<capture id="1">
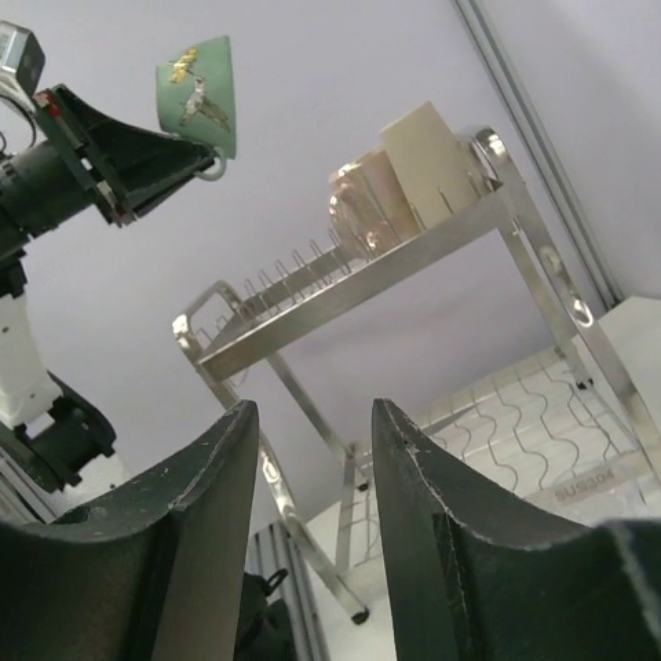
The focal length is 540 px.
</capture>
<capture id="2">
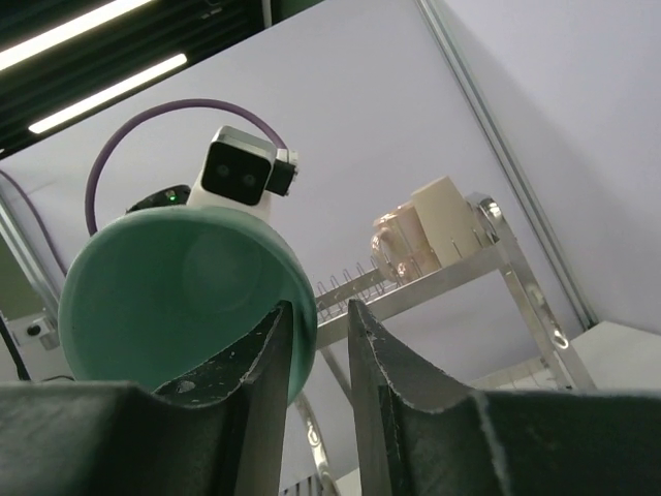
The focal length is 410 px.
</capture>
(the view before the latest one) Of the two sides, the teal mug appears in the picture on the left.
